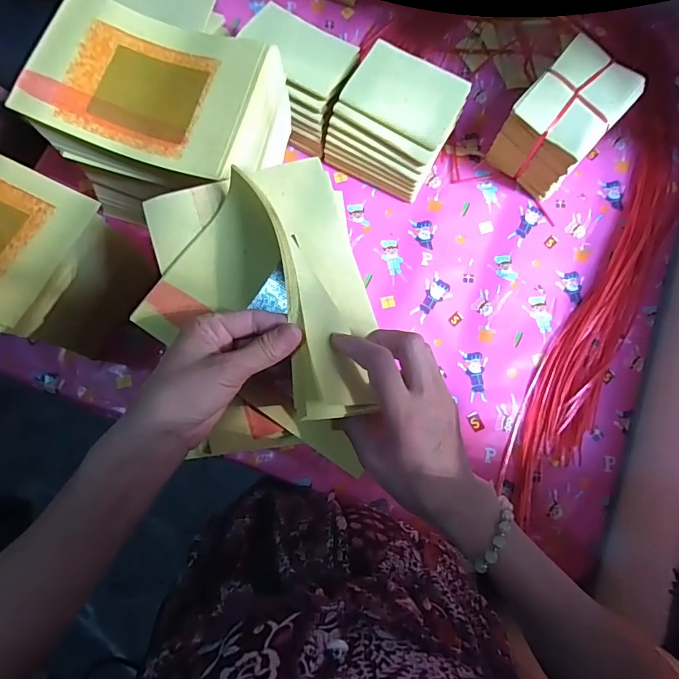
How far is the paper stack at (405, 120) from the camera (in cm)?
64.8
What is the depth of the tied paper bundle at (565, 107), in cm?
66.5
